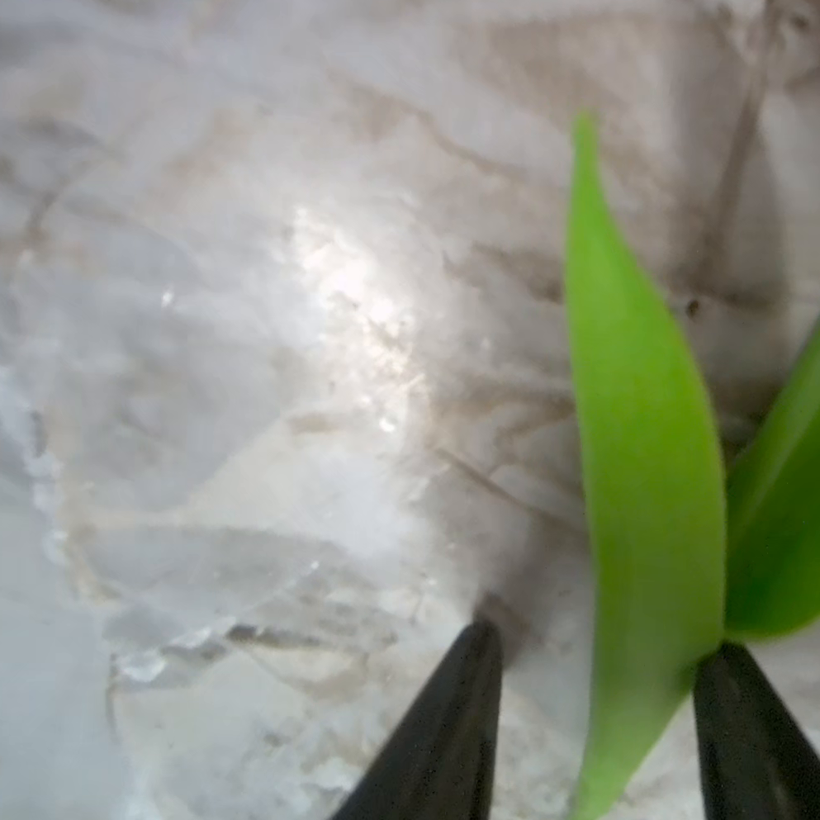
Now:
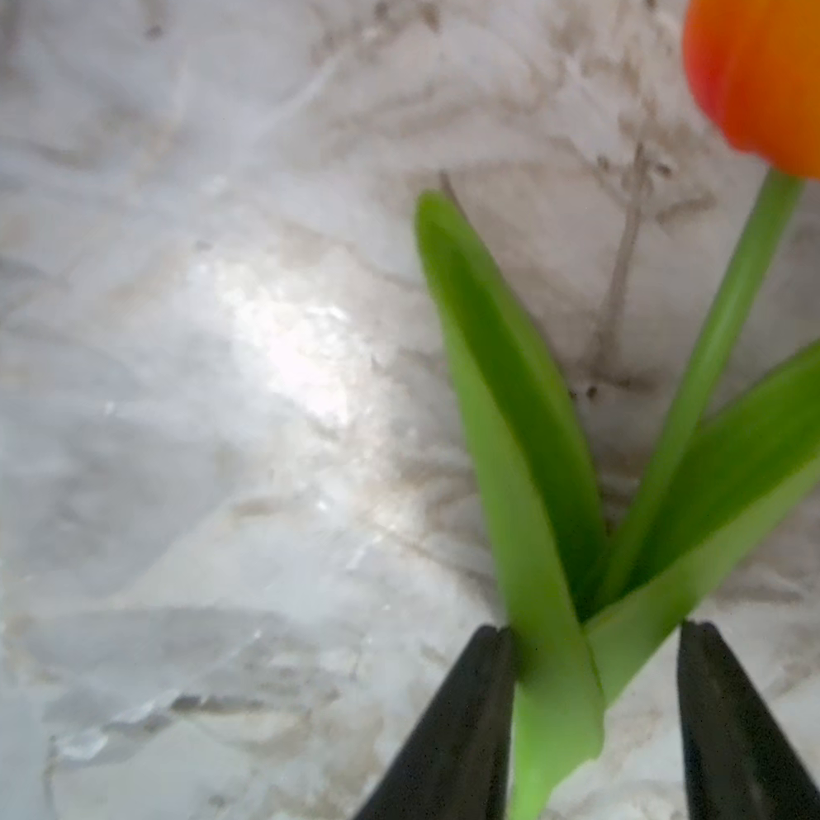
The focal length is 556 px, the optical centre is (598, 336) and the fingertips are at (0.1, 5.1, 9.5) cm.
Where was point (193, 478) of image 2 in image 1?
[251, 385]
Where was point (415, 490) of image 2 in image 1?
[486, 413]
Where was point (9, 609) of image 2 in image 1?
[70, 516]
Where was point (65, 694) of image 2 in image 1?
[125, 611]
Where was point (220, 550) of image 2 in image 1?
[278, 468]
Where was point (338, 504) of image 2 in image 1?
[403, 425]
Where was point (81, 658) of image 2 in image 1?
[139, 575]
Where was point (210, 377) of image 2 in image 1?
[269, 269]
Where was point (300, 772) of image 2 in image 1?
[356, 718]
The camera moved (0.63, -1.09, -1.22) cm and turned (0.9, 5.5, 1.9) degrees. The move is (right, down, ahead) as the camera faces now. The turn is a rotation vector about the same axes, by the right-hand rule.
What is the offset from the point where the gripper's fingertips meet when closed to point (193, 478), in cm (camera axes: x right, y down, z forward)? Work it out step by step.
In image 1: (251, 385)
Lens distortion: small, but non-square pixels can throw off triangulation
Depth by eye: about 8.4 cm
Right of the camera: about -6.2 cm
Down from the camera: about 2.0 cm
Offset = (right, down, depth) - fingertips = (-6.2, 2.0, 8.4) - (0.1, 5.1, 9.5) = (-6.3, -3.1, -1.1) cm
If I closed now, would that point be between the fingertips? no
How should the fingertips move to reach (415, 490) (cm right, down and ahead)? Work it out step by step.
In image 1: (486, 413)
Lens distortion: small, but non-square pixels can throw off triangulation
Depth by eye: about 9.0 cm
Right of the camera: about -2.9 cm
Down from the camera: about 2.3 cm
Offset = (right, down, depth) - fingertips = (-2.9, 2.3, 9.0) - (0.1, 5.1, 9.5) = (-3.0, -2.8, -0.5) cm
If I closed now, would that point be between the fingertips? no
